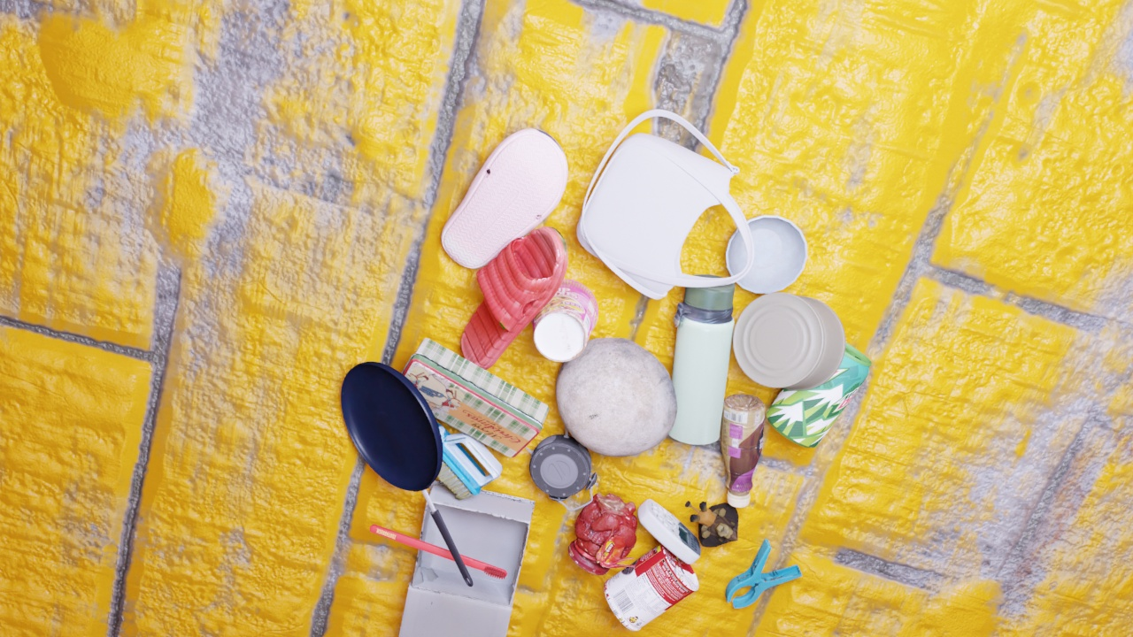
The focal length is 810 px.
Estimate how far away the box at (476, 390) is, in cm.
114.0
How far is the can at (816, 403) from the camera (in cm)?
112.2
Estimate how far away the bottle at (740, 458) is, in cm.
117.1
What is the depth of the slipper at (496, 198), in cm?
107.2
